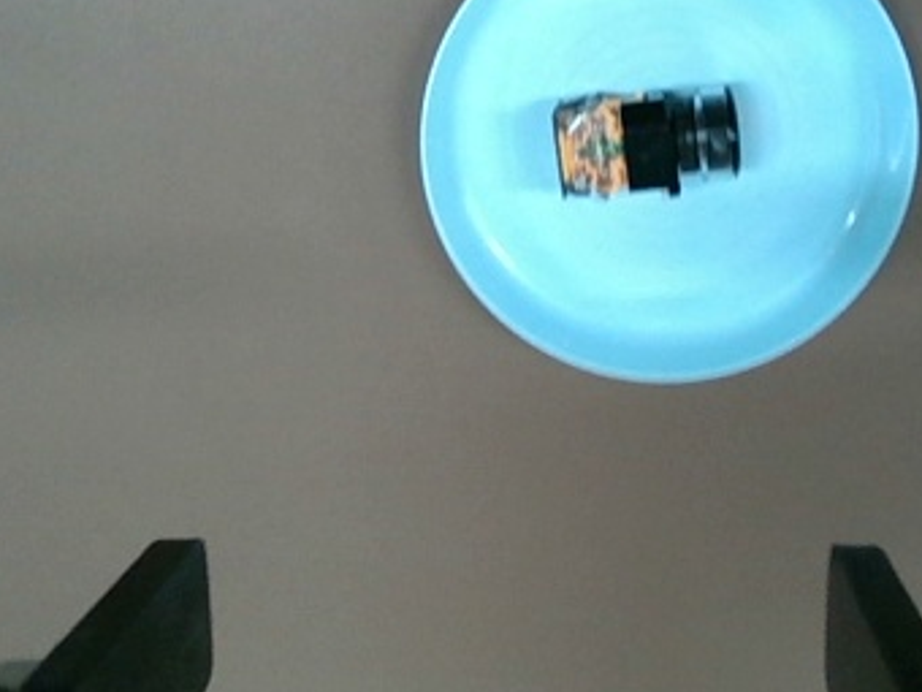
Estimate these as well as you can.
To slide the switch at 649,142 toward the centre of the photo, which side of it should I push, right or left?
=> right
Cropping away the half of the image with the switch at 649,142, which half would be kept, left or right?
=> left
